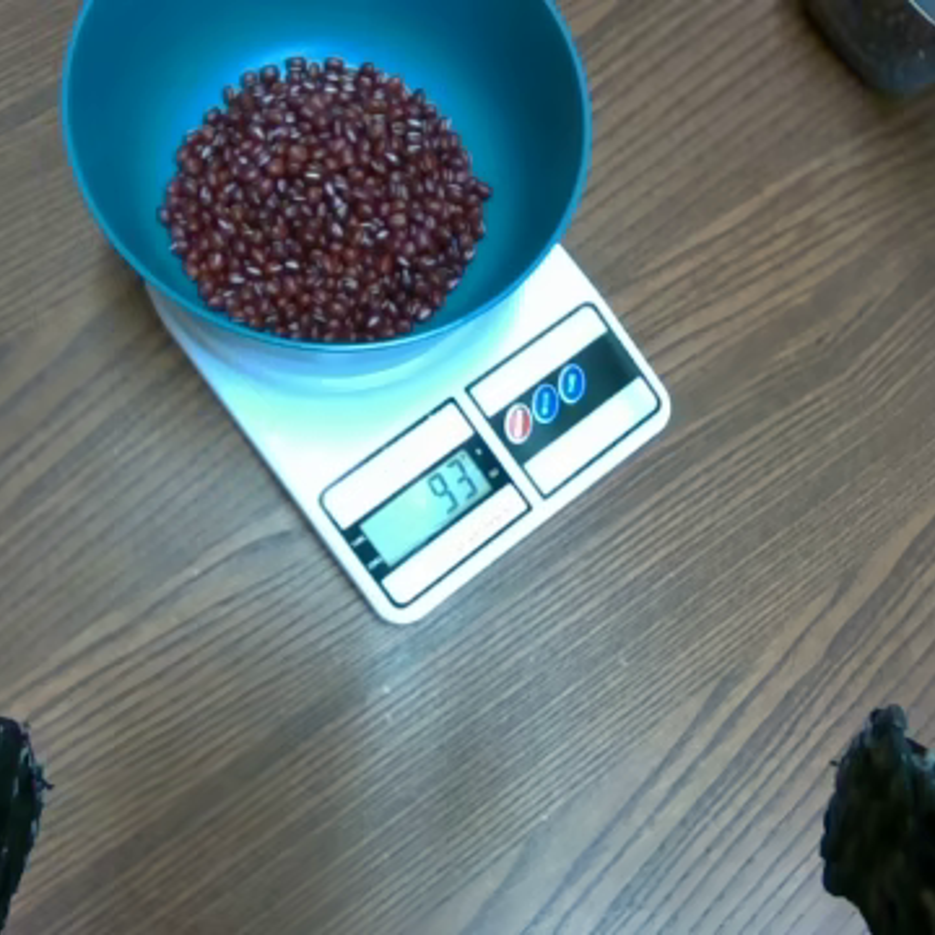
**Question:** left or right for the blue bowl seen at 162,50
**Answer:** Left

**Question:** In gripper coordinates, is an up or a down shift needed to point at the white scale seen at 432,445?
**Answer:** Down

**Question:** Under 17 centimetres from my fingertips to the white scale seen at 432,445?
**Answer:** Nope

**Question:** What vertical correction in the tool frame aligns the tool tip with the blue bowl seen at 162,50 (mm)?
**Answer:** 75 millimetres up

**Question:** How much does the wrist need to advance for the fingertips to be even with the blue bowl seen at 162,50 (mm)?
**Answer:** 255 millimetres

